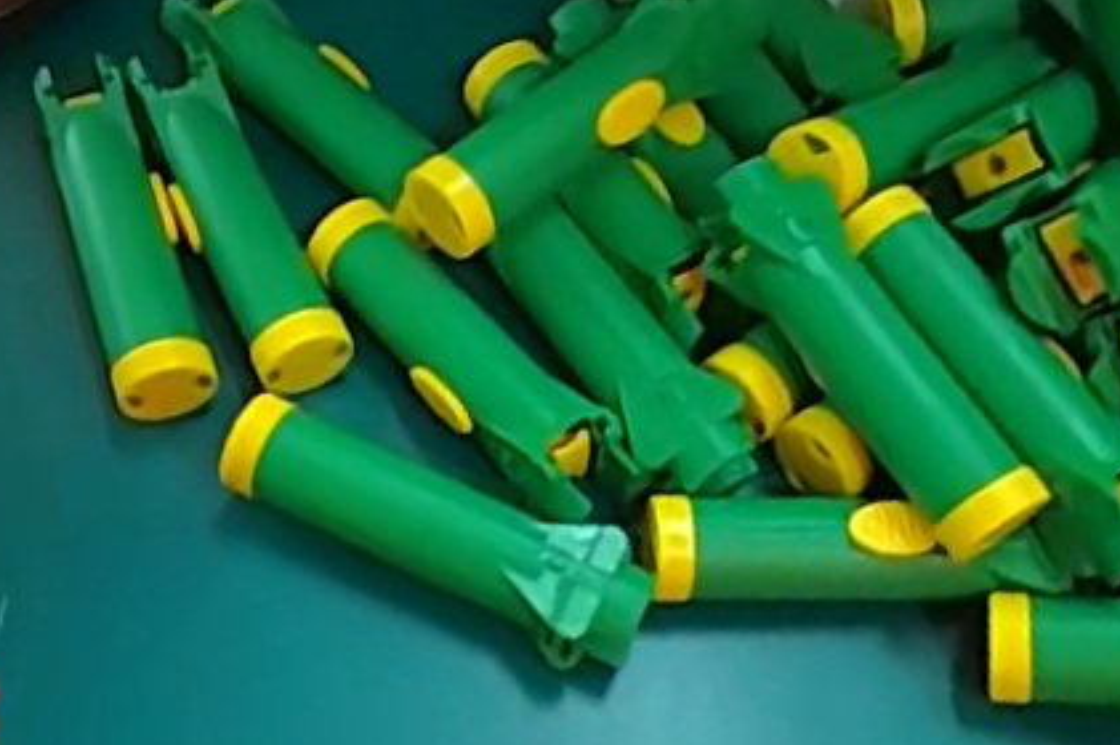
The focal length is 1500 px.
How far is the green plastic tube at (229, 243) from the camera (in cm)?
30.7
